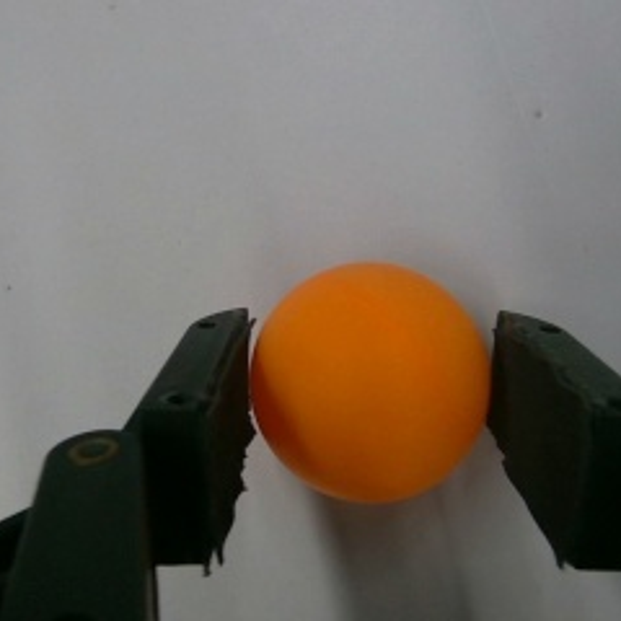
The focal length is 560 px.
Can the hand, opened 2 centimetres, get around the smooth orange ball? Return a boolean.

false

From the camera, how far is the smooth orange ball, in centimetres? Reply in plain English.

The distance between the lens and the smooth orange ball is 8 centimetres.

